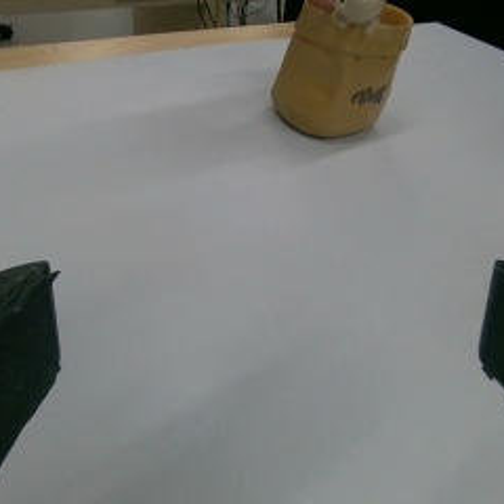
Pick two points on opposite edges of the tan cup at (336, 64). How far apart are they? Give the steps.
Real size ≈ 7.5 cm
Opposite edges: (288, 47), (391, 84)
Size in pixels = √((391 − 288)² + (84 − 47)²) = 109 px
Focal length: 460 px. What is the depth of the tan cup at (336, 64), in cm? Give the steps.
Distance from the camera = focal length × real size ÷ size in pixels = 460 × 7.5 ÷ 109 = 31.7 cm
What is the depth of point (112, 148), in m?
0.281
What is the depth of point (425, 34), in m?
0.568
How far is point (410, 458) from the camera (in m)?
0.160
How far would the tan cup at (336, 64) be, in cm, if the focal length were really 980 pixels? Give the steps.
Distance from the camera = focal length × real size ÷ size in pixels = 980 × 7.5 ÷ 109 = 67.4 cm
